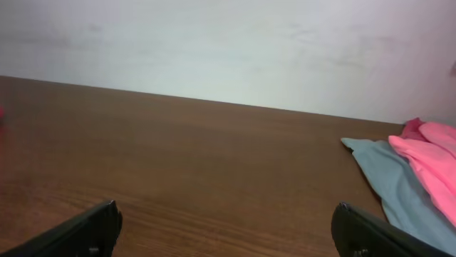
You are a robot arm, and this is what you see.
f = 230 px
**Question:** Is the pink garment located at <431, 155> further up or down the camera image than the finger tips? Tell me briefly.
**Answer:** In the camera image, the pink garment located at <431, 155> appears further up.

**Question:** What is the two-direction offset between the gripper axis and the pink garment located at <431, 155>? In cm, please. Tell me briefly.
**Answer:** Shift 34.1 centimetres right and 13.0 centimetres down.

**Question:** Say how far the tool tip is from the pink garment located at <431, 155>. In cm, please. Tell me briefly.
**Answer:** Estimated at 44.7 centimetres.

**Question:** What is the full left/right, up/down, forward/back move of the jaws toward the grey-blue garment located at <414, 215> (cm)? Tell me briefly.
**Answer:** Looks like 25.2 centimetres right, 16.3 centimetres down and 16.1 centimetres forward.

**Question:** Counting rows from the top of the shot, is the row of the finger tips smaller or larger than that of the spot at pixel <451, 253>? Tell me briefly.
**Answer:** The row number is smaller for the finger tips.

